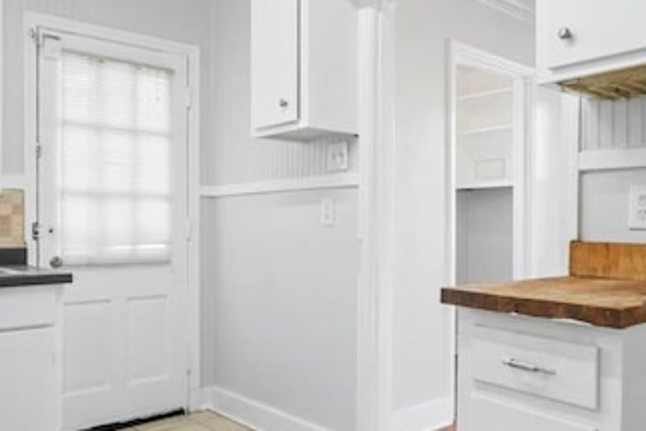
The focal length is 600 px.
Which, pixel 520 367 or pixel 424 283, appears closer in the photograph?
pixel 520 367

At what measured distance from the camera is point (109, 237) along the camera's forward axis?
3160 millimetres

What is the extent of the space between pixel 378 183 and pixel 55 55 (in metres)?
1.75

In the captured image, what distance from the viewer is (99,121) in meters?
3.16

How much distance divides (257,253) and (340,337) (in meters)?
0.74

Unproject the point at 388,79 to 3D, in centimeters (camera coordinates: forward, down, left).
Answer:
(265, -59, -28)

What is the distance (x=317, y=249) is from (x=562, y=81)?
1.45m

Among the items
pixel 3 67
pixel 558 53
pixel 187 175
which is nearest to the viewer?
pixel 558 53

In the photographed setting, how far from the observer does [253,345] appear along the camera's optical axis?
3190mm

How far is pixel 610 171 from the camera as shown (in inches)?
71.4

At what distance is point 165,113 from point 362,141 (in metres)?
1.35

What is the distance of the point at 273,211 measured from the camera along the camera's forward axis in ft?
10.2

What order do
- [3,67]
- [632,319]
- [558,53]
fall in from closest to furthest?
[632,319], [558,53], [3,67]

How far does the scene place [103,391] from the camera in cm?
308

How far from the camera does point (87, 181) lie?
3109 millimetres

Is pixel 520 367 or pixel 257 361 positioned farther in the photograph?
pixel 257 361

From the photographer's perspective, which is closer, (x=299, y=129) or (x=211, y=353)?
(x=299, y=129)

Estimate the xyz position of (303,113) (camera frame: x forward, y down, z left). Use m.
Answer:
(2.50, -0.42, 0.08)

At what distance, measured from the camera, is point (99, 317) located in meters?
3.10

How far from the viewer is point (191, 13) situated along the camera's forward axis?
3.51 m

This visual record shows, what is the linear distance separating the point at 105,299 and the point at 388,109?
1.77 m

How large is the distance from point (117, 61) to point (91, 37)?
0.58 feet

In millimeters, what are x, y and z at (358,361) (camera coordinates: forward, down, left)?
(2601, 644, -151)
